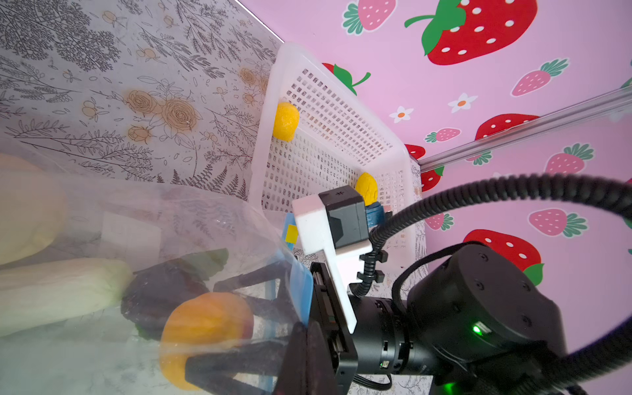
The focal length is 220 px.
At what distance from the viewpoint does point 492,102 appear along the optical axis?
0.577 m

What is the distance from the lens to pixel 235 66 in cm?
36.7

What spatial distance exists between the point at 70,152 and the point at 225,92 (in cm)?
20.3

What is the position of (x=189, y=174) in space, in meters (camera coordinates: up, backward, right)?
(0.040, -0.291, -0.154)

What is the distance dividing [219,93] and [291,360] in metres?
0.363

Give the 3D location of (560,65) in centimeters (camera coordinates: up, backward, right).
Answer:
(28.7, -47.9, 54.6)

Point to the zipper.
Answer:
(303, 290)

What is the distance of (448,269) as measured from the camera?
0.149 m

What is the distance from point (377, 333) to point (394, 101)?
0.592 meters

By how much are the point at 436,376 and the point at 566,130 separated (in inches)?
30.27

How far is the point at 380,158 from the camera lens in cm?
51.0

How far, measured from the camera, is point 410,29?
1.451ft

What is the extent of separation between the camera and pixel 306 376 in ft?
0.223

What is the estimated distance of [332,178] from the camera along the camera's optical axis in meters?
0.466

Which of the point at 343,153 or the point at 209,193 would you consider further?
the point at 343,153

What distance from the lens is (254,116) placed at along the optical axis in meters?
0.373

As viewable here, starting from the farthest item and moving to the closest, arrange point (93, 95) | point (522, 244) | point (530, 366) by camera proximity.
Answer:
1. point (522, 244)
2. point (93, 95)
3. point (530, 366)

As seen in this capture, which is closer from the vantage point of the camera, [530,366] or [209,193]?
[530,366]
